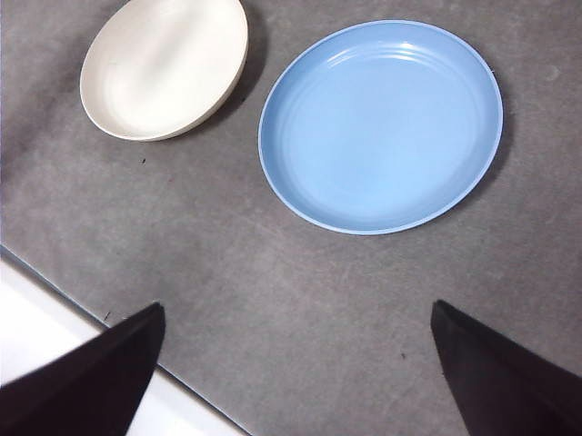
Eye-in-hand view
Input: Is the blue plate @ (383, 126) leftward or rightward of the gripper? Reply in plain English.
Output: Right, I think.
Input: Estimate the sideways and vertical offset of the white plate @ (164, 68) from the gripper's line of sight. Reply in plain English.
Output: 14.8cm left and 6.0cm up to line up with the white plate @ (164, 68).
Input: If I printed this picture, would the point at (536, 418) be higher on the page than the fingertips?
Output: No.
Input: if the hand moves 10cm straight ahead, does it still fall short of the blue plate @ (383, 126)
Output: Yes.
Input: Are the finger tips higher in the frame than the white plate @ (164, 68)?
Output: No.
